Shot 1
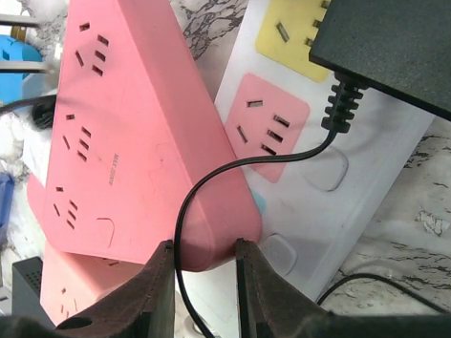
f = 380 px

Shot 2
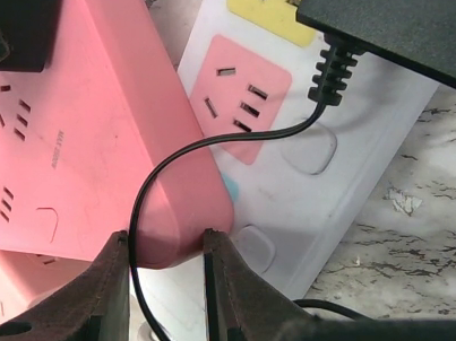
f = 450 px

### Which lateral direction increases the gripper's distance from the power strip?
Left.

